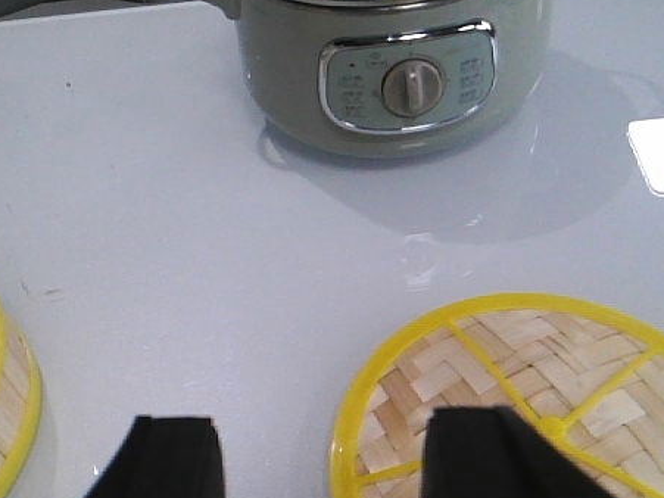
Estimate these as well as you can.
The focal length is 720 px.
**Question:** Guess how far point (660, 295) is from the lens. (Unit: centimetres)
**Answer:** Approx. 46.6 cm.

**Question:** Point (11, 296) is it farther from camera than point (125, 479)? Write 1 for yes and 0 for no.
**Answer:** 1

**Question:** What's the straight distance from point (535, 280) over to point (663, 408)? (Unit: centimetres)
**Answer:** Approx. 12.5 cm.

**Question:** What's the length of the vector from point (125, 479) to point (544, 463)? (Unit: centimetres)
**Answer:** Approx. 5.0 cm.

